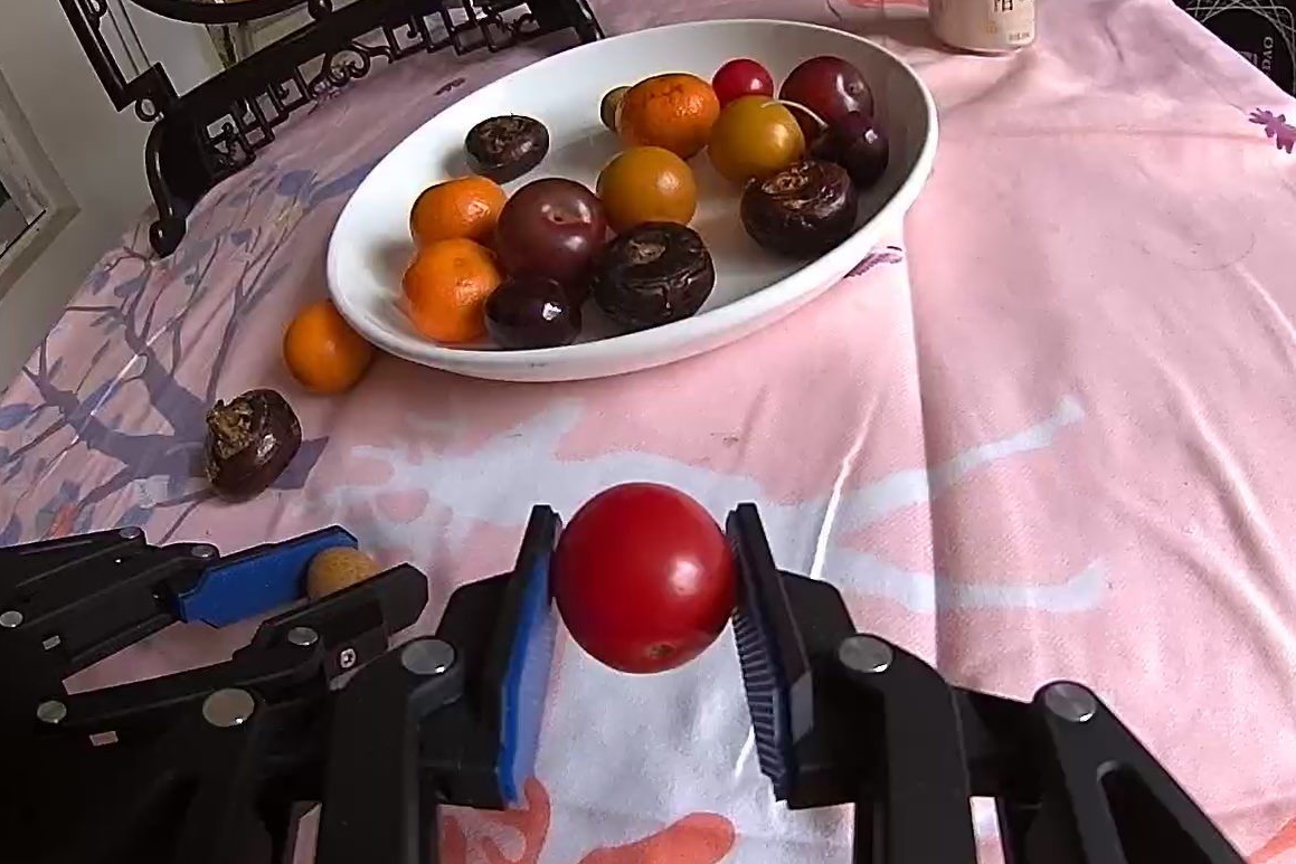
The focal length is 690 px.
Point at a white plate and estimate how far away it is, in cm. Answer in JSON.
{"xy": [561, 88], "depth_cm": 35.6}
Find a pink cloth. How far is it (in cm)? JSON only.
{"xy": [1159, 421], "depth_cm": 15.2}
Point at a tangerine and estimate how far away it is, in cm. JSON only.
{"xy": [450, 281], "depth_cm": 22.4}
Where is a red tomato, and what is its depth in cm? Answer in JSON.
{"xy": [643, 562], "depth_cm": 9.9}
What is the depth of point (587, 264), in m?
0.225
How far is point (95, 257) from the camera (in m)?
1.027
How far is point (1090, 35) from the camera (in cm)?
31.5
